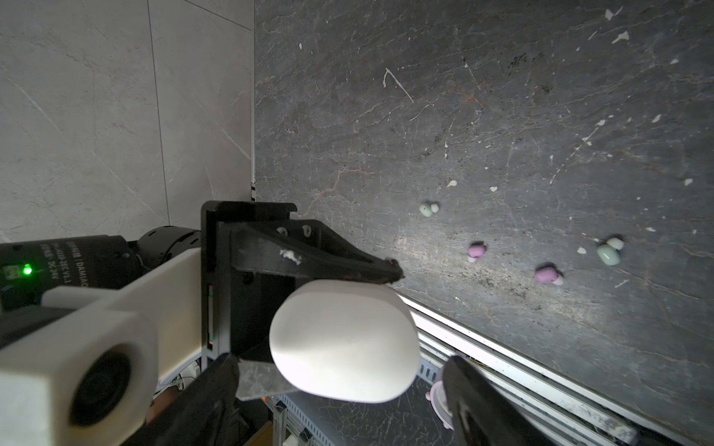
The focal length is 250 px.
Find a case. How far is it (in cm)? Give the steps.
Pixel: (343, 339)
Opposite edges: (269, 332), (419, 349)
Apparent size = sqrt((419 - 269)^2 + (349 - 332)^2) = 151 px
Actual size ≈ 5.9 cm
Distance from the camera = focal length * actual size / apparent size = 250 * 5.9 / 151 = 9.8 cm
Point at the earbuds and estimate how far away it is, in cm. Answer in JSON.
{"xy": [545, 275], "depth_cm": 30.3}
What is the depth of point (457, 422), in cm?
8.4
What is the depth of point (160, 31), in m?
0.496
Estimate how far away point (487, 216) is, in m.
0.340
